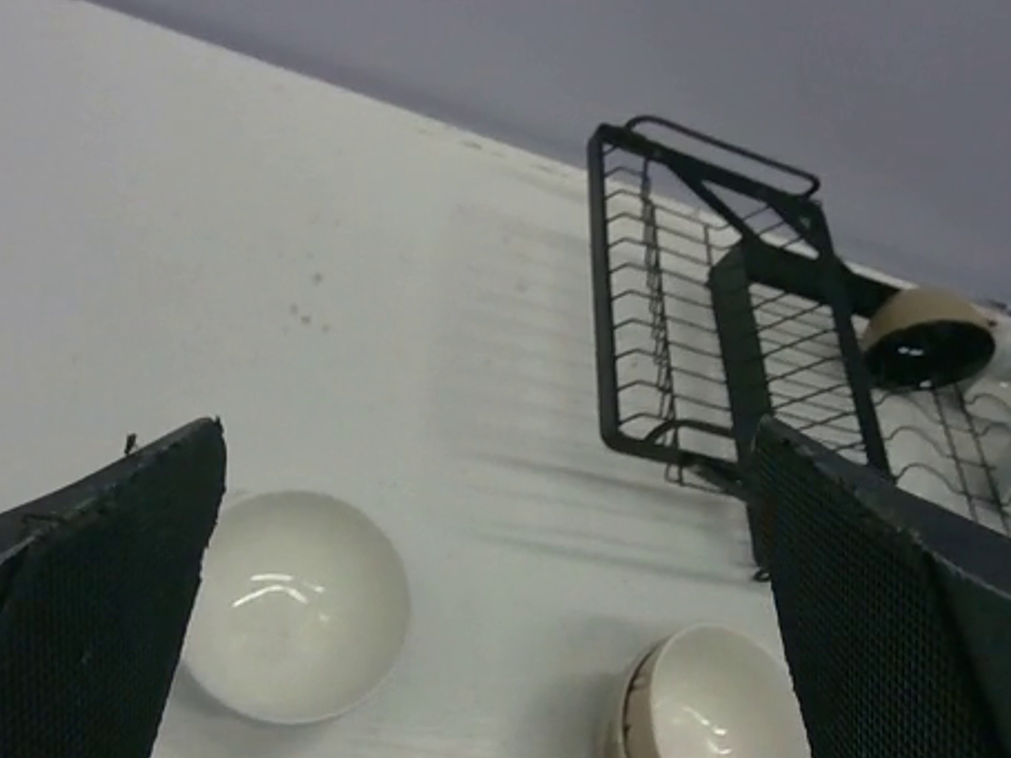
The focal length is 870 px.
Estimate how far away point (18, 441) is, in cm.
46.9
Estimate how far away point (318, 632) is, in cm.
48.0
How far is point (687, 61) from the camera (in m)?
0.744
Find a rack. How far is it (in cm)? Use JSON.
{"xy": [729, 310], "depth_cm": 70.9}
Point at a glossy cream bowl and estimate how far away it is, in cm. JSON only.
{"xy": [716, 734], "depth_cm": 51.1}
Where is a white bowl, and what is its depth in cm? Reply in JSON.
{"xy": [301, 612], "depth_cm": 48.2}
